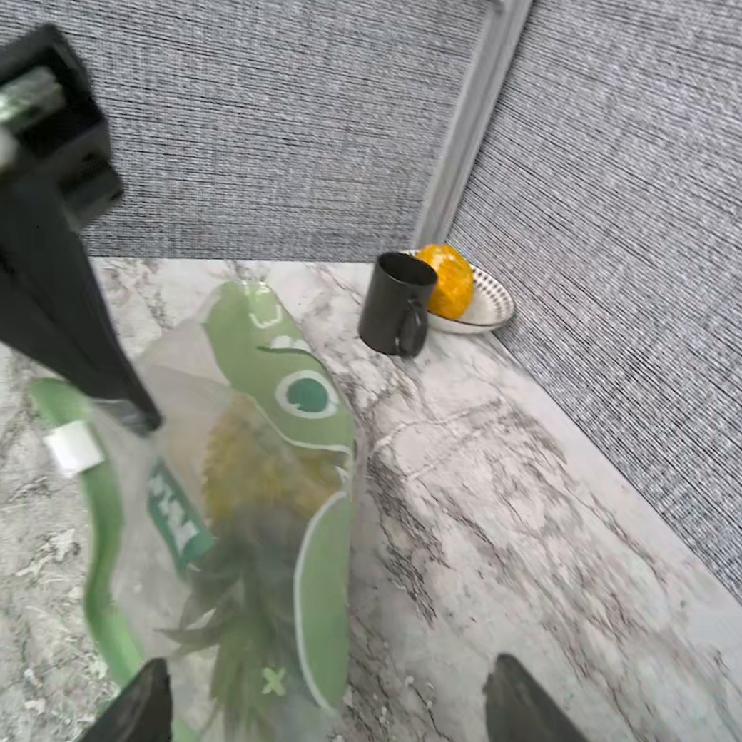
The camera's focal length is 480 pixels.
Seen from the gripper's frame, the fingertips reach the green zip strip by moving 87 mm left, 23 mm up and 73 mm forward.
